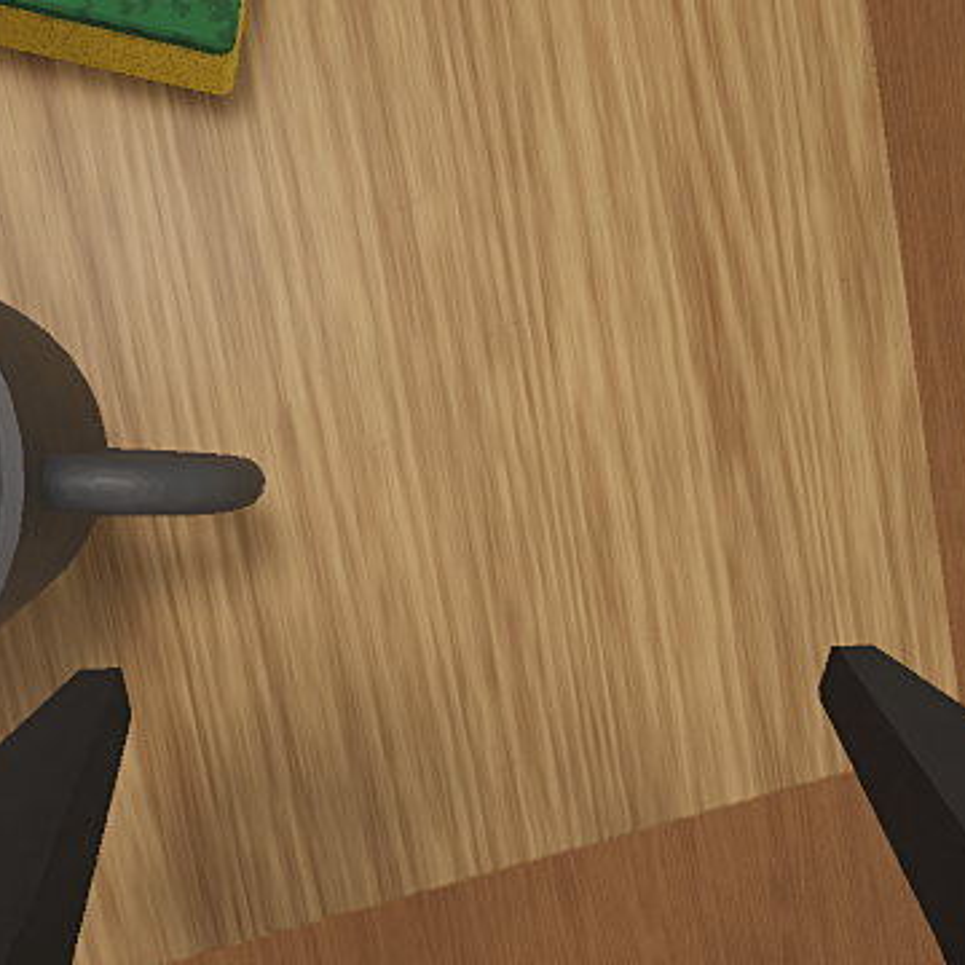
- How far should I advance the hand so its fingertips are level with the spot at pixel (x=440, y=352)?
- Along the gripper's pointing direction, the spot at pixel (x=440, y=352) lies ahead of the fingertips by 0.152 m.
